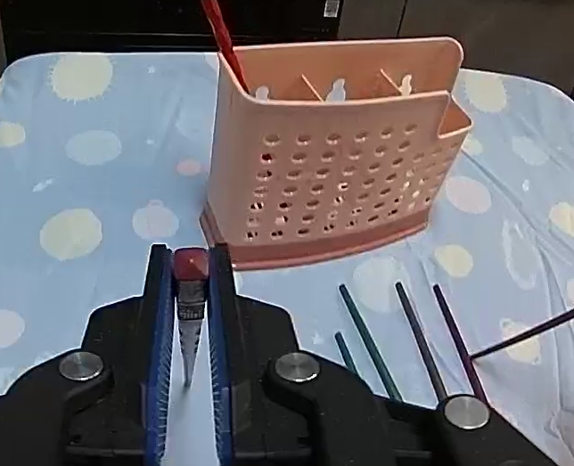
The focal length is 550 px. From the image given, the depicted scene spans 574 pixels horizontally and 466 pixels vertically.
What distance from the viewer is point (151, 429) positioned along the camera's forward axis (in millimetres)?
71

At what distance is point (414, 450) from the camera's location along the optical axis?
2.81 inches

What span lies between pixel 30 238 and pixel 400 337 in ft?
0.899

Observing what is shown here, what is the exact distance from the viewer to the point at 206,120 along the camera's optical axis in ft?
1.624

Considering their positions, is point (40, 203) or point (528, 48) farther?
point (528, 48)

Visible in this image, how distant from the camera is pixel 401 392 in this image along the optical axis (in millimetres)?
349

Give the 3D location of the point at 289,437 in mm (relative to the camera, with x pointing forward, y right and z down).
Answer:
(73, 1, 29)

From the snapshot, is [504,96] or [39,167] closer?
[39,167]

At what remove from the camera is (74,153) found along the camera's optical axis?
436mm

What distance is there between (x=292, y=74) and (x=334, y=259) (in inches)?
5.65

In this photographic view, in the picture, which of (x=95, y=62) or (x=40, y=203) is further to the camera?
(x=95, y=62)

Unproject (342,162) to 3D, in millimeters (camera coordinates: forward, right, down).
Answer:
(341, 35, -43)

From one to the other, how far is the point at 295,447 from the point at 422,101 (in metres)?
0.286

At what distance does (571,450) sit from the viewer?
33.2 centimetres

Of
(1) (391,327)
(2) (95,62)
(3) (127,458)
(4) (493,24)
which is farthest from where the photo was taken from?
(4) (493,24)

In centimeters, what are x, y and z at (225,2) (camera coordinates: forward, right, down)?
(84.6, -9.5, -38.0)

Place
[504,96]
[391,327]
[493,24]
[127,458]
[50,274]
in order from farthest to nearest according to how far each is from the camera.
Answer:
[493,24], [504,96], [391,327], [50,274], [127,458]

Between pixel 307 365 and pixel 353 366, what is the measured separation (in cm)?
28.6

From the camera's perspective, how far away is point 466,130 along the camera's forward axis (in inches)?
14.86

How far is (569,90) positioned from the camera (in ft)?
3.784

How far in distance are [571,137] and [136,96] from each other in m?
0.498

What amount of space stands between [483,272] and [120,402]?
1.316ft

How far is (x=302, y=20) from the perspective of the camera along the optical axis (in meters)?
0.900
